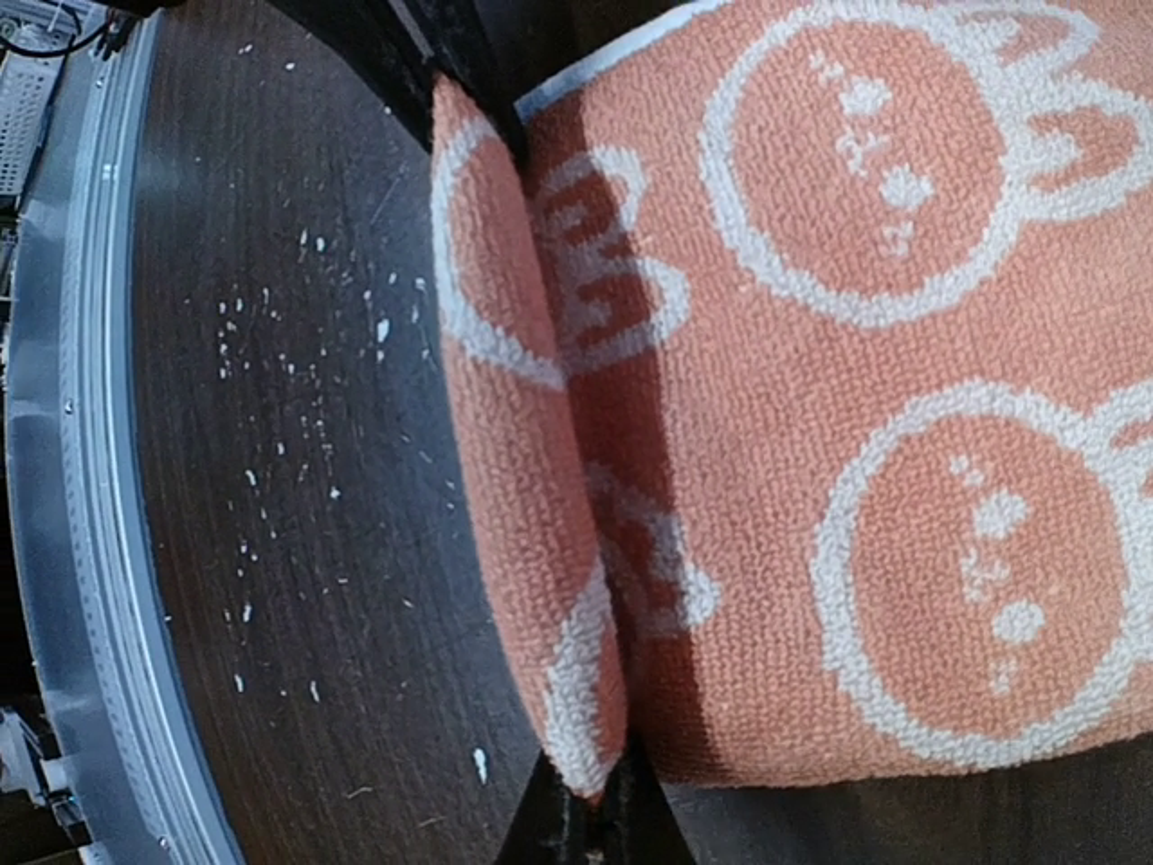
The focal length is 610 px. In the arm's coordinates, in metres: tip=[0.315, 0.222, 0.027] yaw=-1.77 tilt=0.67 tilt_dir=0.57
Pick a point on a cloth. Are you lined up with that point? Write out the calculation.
Cloth: pixel (798, 316)
Going straight down, the gripper lands at: (638, 719)
Offset right in the picture ≈ 0.033 m
Offset up in the picture ≈ 0.068 m
Picture right, in the arm's axes = (cos(yaw), sin(yaw)) = (cos(-1.77), sin(-1.77)) = (-0.198, -0.980)
Picture up, in the arm's axes = (-sin(yaw), cos(yaw)) = (0.980, -0.198)
Move = offset right · picture right + offset up · picture up = 0.033 · (-0.198, -0.980) + 0.068 · (0.980, -0.198) = (0.060, -0.046) m
Goal = tip + move = (0.315, 0.222) + (0.060, -0.046) = (0.375, 0.176) m
Distance to move = √(0.060² + (-0.046)²) = 0.076 m
Lined up (within 0.02 m)? 0.076 ≥ 0.02, so no
